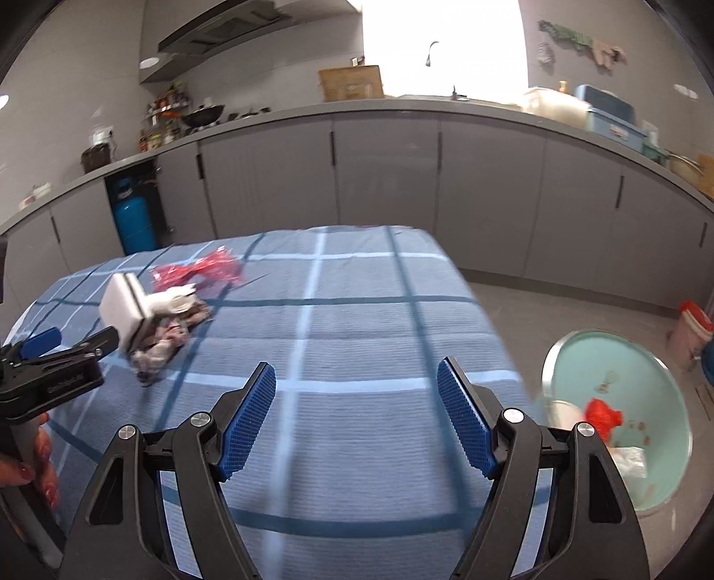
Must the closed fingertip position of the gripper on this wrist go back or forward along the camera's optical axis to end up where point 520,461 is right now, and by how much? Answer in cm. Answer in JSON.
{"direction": "back", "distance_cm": 7.9}

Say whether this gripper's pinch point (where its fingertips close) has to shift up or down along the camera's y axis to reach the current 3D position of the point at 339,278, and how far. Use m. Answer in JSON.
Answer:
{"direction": "up", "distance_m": 0.054}

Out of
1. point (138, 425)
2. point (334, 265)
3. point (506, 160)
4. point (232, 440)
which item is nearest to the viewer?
point (232, 440)

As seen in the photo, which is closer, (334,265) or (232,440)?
(232,440)

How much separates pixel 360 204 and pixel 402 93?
0.794 meters

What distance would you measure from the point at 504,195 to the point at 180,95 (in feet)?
8.004

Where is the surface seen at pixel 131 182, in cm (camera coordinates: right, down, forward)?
(-151.6, -75.8, 131.2)

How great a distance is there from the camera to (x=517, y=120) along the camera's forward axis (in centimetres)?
73.0

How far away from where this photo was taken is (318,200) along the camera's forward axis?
1195mm

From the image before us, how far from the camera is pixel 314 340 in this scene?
0.238m

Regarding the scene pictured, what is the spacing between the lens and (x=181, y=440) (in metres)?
0.058

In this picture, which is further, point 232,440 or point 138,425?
point 138,425

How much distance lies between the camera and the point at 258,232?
1398mm

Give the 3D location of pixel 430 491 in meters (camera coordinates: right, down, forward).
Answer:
(0.044, 0.114, 0.124)

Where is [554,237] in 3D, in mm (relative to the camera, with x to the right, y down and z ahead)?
(849, -237, 924)

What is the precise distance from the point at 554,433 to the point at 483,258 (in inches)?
45.97

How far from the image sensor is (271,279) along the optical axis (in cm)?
32.4

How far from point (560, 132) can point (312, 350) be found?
1135 mm

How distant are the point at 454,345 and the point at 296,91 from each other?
183.2cm

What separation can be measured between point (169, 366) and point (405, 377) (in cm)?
21.0

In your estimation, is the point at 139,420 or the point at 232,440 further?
the point at 139,420

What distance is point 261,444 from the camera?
155mm

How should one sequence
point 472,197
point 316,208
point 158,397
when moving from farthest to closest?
point 316,208
point 472,197
point 158,397

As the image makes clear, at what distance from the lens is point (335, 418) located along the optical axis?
0.566ft

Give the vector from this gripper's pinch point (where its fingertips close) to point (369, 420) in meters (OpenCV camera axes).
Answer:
(0.010, 0.049, 0.041)

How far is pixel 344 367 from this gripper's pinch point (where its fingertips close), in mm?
85

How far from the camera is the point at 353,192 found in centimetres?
112.8
